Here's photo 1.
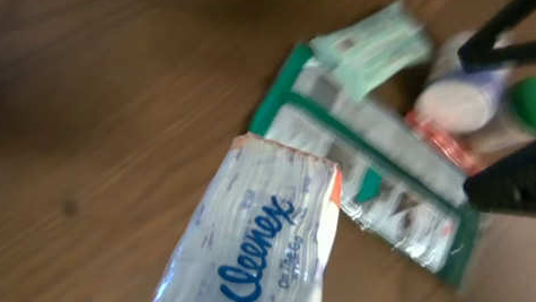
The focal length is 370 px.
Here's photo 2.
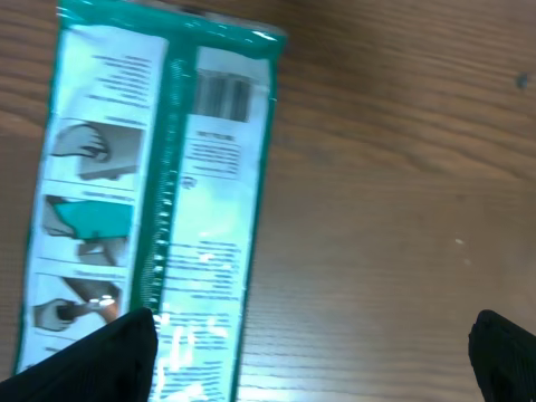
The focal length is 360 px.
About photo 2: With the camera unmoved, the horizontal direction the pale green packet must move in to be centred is right.
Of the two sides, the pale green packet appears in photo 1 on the right.
